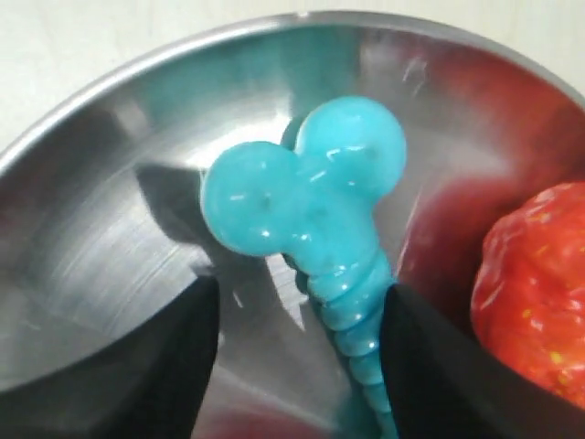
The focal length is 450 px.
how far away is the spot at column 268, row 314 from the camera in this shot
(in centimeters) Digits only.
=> 13.0
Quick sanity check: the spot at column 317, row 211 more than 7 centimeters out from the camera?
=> Yep.
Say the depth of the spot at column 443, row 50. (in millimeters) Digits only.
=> 130
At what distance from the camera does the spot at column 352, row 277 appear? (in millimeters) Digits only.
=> 113
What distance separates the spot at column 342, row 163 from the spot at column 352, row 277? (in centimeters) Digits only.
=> 2.9
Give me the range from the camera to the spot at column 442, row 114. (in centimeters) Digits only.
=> 13.4
